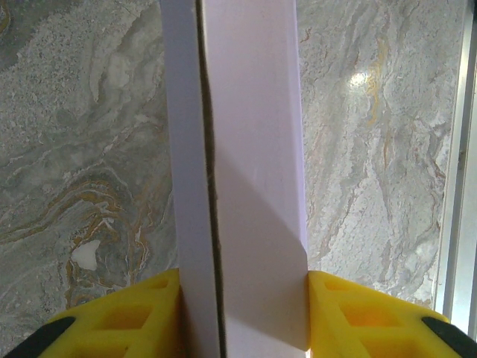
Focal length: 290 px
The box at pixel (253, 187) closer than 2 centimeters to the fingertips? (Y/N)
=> N
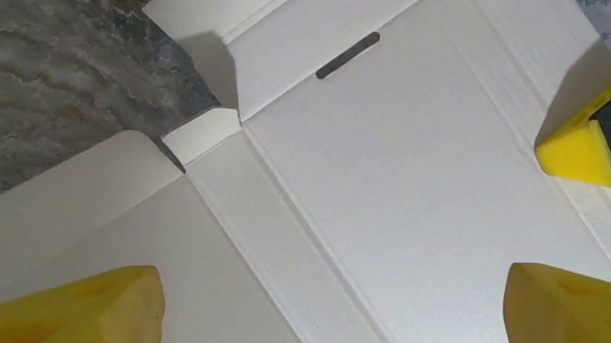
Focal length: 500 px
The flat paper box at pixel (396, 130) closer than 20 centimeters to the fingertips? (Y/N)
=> Y
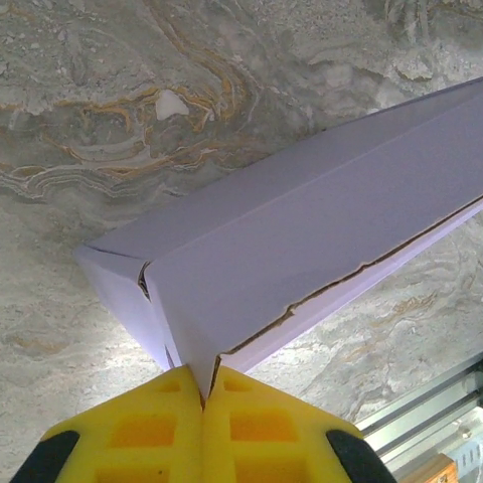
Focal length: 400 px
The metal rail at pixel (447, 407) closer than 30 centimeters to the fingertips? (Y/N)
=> N
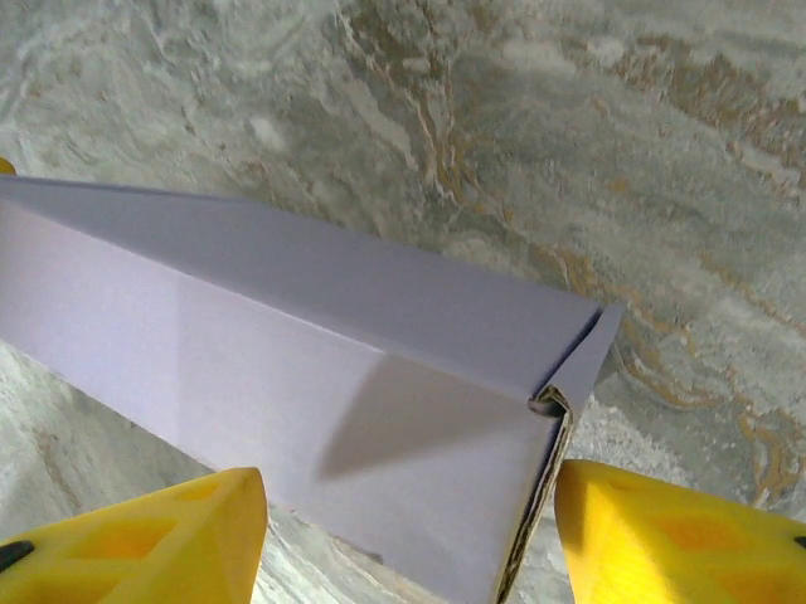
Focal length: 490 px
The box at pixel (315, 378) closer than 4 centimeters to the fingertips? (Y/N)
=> Y
